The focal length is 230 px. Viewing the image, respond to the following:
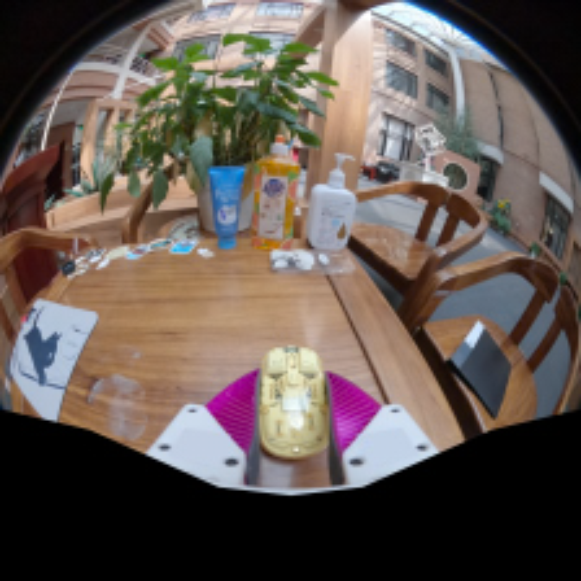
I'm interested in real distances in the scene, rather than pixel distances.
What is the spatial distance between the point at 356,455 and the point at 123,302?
0.351 metres

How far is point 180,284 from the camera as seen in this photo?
326 mm

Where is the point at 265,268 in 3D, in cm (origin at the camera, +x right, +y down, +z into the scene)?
(-4.3, -3.7, 38.7)

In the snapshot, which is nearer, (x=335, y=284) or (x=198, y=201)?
(x=335, y=284)

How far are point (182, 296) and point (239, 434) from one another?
0.876 ft

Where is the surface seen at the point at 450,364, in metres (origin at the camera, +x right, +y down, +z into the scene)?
(0.391, 0.183, 0.431)

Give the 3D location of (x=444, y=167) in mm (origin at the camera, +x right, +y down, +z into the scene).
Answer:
(4881, -3882, 5089)

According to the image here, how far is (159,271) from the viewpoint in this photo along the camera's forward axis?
0.350m

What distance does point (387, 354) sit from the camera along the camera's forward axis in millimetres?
255

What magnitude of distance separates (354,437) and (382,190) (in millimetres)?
1305

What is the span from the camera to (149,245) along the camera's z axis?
422 millimetres

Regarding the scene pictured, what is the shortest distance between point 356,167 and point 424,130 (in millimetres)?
5316

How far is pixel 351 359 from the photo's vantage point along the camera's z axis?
249mm

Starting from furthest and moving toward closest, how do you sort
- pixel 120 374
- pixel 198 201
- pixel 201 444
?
pixel 198 201
pixel 120 374
pixel 201 444

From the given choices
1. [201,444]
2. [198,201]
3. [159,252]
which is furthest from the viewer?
[198,201]

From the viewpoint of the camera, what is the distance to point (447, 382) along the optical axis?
427mm

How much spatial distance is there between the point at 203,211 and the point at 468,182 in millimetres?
7636

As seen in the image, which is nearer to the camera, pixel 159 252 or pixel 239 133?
pixel 159 252

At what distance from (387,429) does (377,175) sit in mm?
6937

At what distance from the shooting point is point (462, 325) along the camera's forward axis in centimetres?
56.8

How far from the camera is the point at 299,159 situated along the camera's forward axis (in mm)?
4737

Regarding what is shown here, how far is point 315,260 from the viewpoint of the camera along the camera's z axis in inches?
15.96

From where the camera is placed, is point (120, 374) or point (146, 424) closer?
point (146, 424)
